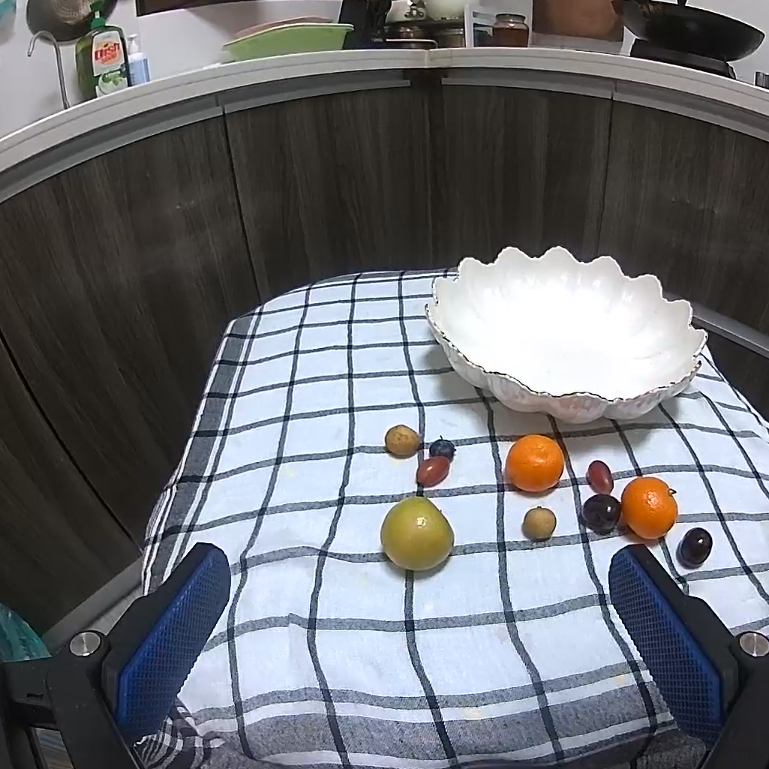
A gripper closing on the yellow-green round fruit needs an opening of about 47 mm.
Ranking the green tray and the checked cloth by depth, the farther comes out as the green tray.
Measured in 3D, the distance from the white scalloped bowl located at [562, 349] to the green tray located at [286, 40] is 922 mm.
Of the yellow-green round fruit and the white scalloped bowl, the one with the larger depth is the white scalloped bowl.
